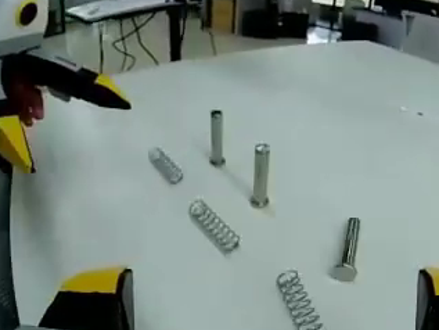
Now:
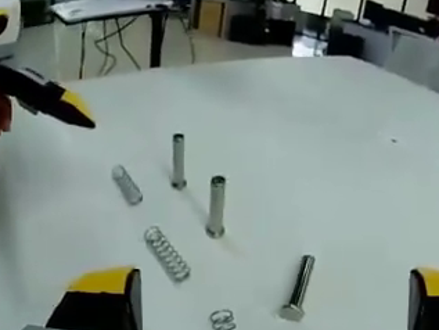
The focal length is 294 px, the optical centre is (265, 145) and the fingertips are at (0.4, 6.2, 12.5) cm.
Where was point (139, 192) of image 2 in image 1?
[179, 170]
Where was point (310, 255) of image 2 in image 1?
[356, 218]
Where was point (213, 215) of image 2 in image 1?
[258, 185]
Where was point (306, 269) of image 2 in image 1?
[353, 230]
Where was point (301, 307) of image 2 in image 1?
[353, 265]
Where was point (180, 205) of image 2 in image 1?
[221, 181]
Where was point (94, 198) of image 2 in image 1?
[133, 181]
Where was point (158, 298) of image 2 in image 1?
[208, 270]
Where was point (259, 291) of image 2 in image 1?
[312, 253]
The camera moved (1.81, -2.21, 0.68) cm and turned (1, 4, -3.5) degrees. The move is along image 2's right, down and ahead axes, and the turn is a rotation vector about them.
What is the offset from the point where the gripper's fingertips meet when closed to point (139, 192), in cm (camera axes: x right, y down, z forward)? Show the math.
Match in image 1: (179, 170)
Lens distortion: too large to triangulate
Estimated depth ≈ 26.5 cm
Right of the camera ≈ -12.3 cm
Down from the camera ≈ 4.5 cm
Offset = (right, down, depth) - fingertips = (-12.3, 4.5, 26.5) - (0.4, 6.2, 12.5) = (-12.7, -1.7, 14.0) cm
Between the fingers? no
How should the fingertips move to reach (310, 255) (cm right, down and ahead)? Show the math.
Match in image 1: (356, 218)
Lens distortion: too large to triangulate
Estimated depth ≈ 22.9 cm
Right of the camera ≈ 3.8 cm
Down from the camera ≈ 9.1 cm
Offset = (right, down, depth) - fingertips = (3.8, 9.1, 22.9) - (0.4, 6.2, 12.5) = (3.4, 2.9, 10.4) cm
Between the fingers? no
